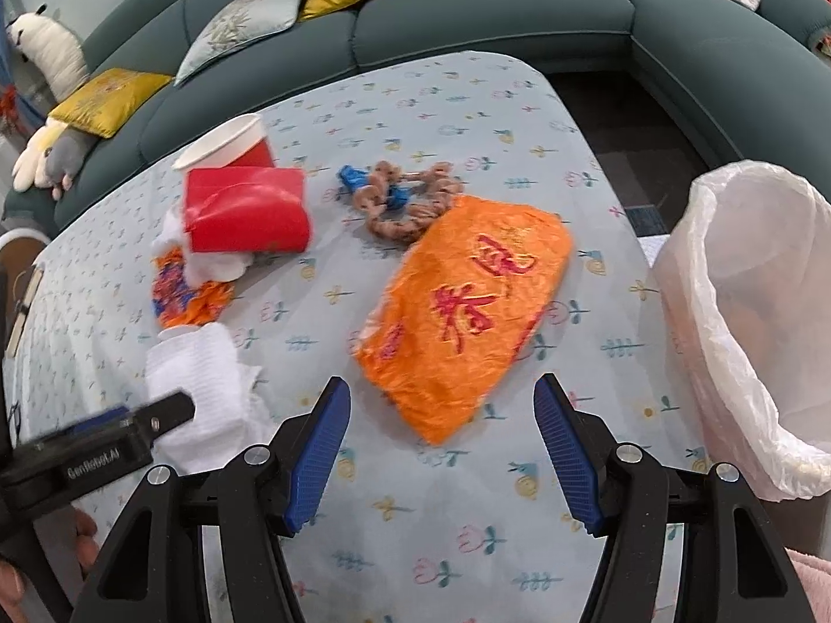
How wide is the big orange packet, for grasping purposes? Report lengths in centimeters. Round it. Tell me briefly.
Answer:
Just about 8 cm.
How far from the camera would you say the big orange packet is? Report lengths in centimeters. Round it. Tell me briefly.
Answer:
Somewhere near 18 cm.
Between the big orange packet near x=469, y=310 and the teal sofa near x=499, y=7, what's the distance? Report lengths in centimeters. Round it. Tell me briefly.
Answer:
roughly 79 cm
